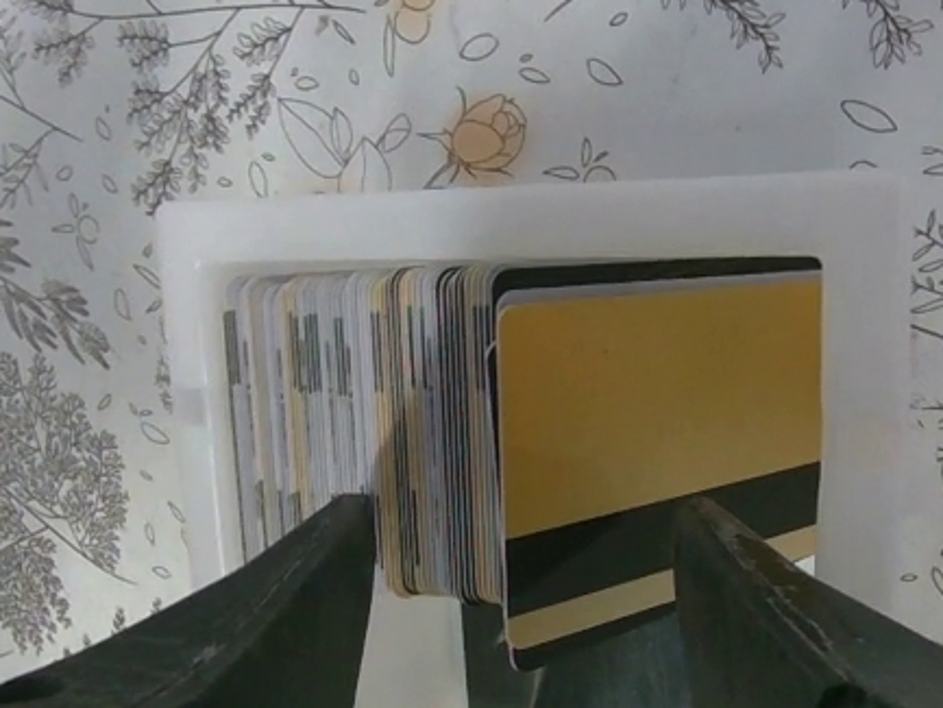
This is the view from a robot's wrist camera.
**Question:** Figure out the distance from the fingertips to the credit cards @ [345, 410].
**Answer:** about 3.3 centimetres

